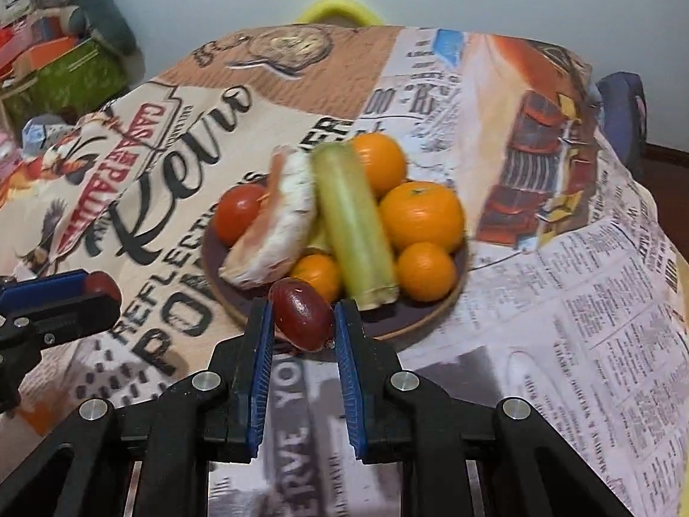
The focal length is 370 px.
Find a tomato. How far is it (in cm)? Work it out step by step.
Location: (239, 205)
Edges: (216, 234), (257, 184)
Size in the image = sqrt((257 - 216)**2 + (234 - 184)**2) = 65 px
Real size ~ 4.6 cm
Distance = focal length * real size / size in the image = 370 * 4.6 / 65 = 26.2 cm
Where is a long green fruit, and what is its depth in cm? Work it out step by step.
Location: (348, 207)
Edges: (327, 233), (379, 215)
Size in the image = sqrt((379 - 327)**2 + (233 - 215)**2) = 55 px
Real size ~ 3.4 cm
Distance = focal length * real size / size in the image = 370 * 3.4 / 55 = 22.9 cm
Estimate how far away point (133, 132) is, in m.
0.432
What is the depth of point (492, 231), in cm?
26.1
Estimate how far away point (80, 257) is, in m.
0.290
